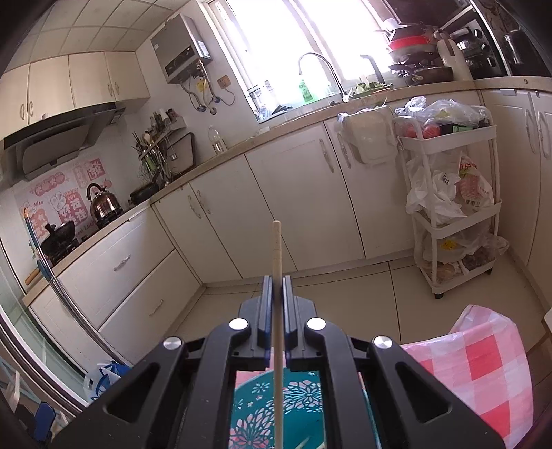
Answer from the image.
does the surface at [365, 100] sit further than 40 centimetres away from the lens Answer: yes
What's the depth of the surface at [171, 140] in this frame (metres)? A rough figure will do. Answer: 1.45 metres
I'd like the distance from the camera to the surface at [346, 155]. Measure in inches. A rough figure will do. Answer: 30 inches
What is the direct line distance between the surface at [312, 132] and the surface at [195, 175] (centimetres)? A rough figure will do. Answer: 63 centimetres
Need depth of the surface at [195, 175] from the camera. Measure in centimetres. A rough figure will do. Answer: 102 centimetres
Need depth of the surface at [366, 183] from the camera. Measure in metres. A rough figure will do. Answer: 0.80 metres
